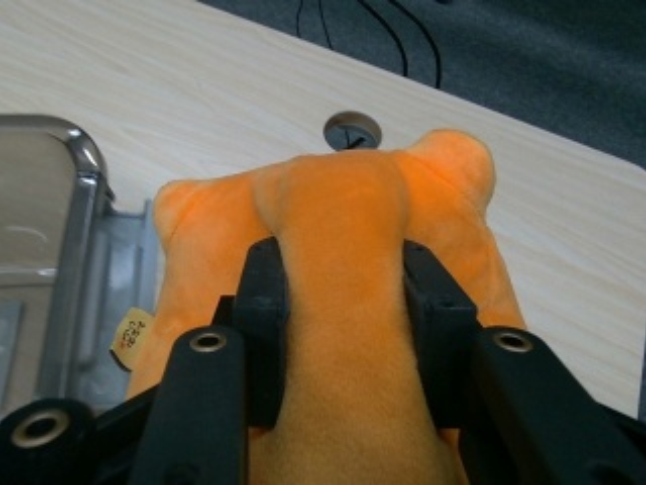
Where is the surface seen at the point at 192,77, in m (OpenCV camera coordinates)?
(-0.117, -0.148, 0.387)

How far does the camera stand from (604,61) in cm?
140.9

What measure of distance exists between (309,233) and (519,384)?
2.44 inches

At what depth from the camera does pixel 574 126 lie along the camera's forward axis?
1263 mm

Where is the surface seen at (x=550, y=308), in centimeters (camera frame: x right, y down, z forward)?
(15.9, 4.6, 31.7)

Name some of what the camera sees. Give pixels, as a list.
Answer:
- end latch (122, 273)

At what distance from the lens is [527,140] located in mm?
388

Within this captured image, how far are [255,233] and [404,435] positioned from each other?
0.280 ft

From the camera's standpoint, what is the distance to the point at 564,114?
1284mm

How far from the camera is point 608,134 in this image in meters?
1.255

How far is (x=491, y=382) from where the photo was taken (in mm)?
69

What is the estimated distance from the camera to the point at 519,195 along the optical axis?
36.0 centimetres

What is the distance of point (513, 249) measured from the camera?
1.104 ft

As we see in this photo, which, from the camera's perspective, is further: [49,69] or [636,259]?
[49,69]

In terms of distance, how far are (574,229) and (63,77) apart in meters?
0.446

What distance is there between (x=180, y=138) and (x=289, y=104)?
0.099m

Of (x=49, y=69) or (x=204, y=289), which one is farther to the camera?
(x=49, y=69)

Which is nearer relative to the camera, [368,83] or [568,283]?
[568,283]
